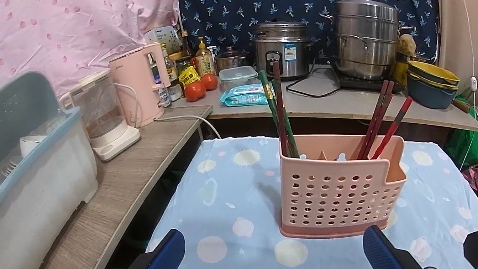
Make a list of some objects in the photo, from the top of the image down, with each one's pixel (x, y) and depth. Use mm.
silver rice cooker: [288, 43], 793 mm
pink electric kettle: [132, 73], 514 mm
yellow plastic basin: [434, 73], 708 mm
clear plastic container: [230, 78], 787 mm
red tomato: [210, 81], 861 mm
red tomato: [194, 91], 779 mm
blue wet wipes pack: [252, 94], 700 mm
chopstick: [269, 95], 271 mm
chopstick: [384, 98], 268 mm
chopstick: [406, 104], 234 mm
white coffee maker: [108, 130], 476 mm
chopstick: [288, 137], 293 mm
pink plastic basket: [330, 193], 275 mm

